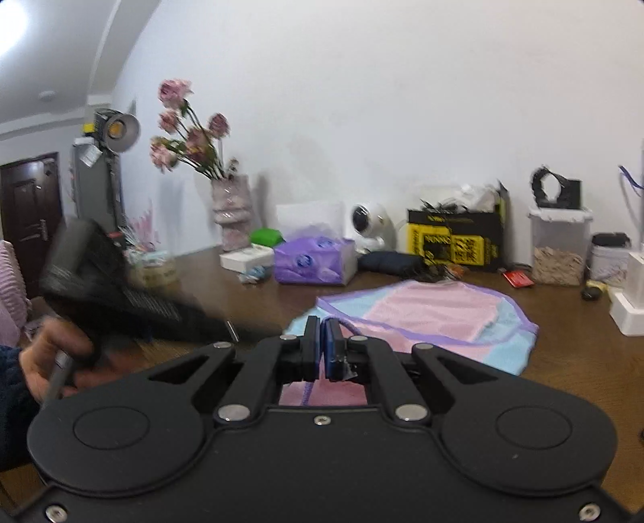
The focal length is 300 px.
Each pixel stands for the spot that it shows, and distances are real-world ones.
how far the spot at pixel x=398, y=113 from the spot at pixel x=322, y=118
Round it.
23 cm
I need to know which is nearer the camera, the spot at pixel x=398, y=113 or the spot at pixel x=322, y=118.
the spot at pixel x=398, y=113
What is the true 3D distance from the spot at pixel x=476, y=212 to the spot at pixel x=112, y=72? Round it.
387 cm
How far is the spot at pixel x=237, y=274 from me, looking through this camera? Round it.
69 cm
